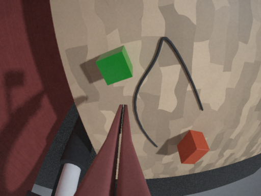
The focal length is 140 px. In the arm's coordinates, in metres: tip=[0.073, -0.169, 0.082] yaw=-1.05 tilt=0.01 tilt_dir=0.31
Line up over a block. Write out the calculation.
Block: pixel (115, 65)
Spot straight below the gripper: (126, 80)
Error right in the picture ~ -0.012 m
Error up in the picture ~ 0.038 m
Picture right, in the arm's axes = (cos(yaw), sin(yaw)) = (cos(-1.05), sin(-1.05)) = (0.498, -0.867)
Picture up, in the arm's axes = (-sin(yaw), cos(yaw)) = (0.867, 0.498)
Move = error right * picture right + error up * picture up = -0.012 * (0.498, -0.867) + 0.038 * (0.867, 0.498) = (0.027, 0.029) m
Target = tip + move = (0.073, -0.169) + (0.027, 0.029) = (0.100, -0.140) m
Length of the move = sqrt(0.027**2 + 0.029**2) = 0.040 m
Lined up before moving (within 0.02 m)? 0.040 >= 0.02, so no
